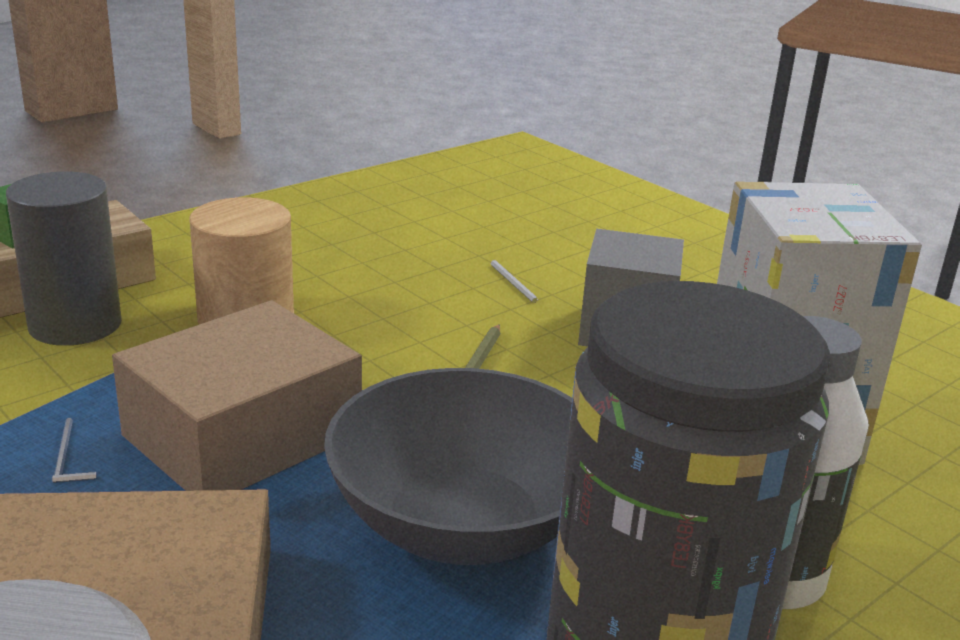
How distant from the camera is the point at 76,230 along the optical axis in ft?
1.91

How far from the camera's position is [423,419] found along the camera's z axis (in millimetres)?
520

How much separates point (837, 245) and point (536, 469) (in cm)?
16.9

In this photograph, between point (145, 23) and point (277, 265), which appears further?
point (145, 23)

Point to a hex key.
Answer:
(61, 460)

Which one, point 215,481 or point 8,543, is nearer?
point 8,543

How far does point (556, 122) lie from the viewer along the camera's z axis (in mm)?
2995

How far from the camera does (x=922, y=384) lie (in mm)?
622

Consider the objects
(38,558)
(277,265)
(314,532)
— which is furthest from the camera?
(277,265)

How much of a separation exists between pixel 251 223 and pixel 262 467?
162 millimetres

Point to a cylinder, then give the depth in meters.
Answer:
(65,257), 0.586 meters

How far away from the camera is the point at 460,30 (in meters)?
3.88

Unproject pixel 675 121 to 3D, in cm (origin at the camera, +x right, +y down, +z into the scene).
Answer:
(54.7, -55.5, 305.9)

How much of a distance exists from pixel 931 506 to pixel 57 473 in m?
0.41

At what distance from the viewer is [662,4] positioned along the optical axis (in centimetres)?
445.3

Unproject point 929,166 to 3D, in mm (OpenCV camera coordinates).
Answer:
(1163, -397, 2830)

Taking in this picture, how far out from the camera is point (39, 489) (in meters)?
0.49

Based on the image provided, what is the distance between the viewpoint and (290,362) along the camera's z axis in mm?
514

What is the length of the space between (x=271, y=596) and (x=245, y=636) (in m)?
0.07
